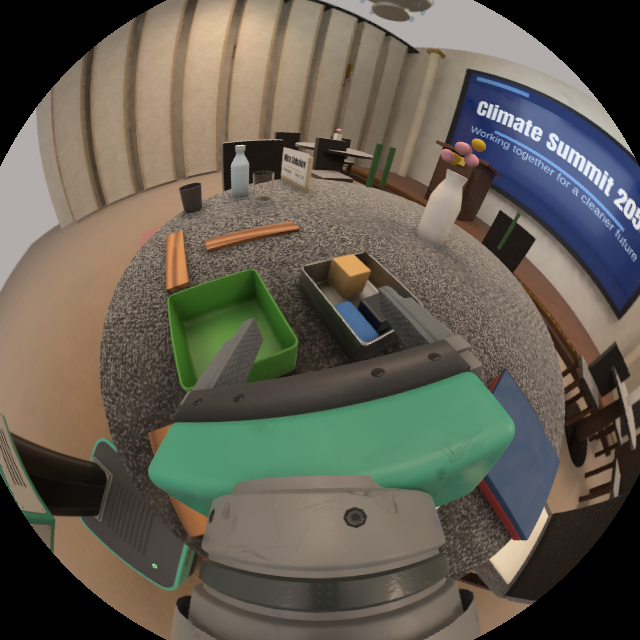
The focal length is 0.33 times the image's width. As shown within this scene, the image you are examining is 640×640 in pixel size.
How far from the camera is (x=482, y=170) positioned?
79.29 inches

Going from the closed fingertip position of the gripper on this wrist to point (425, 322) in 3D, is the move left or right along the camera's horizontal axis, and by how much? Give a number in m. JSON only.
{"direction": "right", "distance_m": 0.059}

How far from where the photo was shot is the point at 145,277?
322 mm

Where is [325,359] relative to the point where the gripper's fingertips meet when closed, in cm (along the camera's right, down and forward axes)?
(0.9, 5.6, 9.4)

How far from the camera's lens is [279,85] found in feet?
7.687

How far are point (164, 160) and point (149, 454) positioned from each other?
189.47 inches

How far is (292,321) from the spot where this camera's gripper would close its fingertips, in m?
0.131

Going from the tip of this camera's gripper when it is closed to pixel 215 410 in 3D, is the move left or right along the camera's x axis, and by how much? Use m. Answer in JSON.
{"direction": "left", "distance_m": 0.036}

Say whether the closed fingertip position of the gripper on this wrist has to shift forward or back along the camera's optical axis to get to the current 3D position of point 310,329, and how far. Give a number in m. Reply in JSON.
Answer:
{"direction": "forward", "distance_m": 0.121}

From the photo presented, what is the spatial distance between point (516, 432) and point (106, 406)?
0.598 meters

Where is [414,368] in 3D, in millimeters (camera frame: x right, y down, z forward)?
(31, 16, 63)

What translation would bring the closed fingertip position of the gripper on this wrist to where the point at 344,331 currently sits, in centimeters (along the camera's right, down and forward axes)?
(3.2, 1.9, 7.9)

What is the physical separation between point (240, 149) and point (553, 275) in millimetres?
5667

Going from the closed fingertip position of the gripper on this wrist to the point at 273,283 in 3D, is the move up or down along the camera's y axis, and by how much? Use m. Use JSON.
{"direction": "up", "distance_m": 0.058}

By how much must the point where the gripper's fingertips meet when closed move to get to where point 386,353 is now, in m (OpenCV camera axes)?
(0.099, 0.053, 0.114)

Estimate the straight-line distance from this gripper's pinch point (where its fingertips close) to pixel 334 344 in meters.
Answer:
0.119

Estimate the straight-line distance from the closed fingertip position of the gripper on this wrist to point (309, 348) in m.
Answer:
0.110

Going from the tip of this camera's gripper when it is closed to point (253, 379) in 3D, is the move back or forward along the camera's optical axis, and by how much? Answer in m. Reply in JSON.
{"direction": "forward", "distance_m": 0.033}

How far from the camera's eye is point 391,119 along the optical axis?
4.195 metres

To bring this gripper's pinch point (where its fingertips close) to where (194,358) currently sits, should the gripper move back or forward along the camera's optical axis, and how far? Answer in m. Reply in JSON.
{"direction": "forward", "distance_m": 0.058}
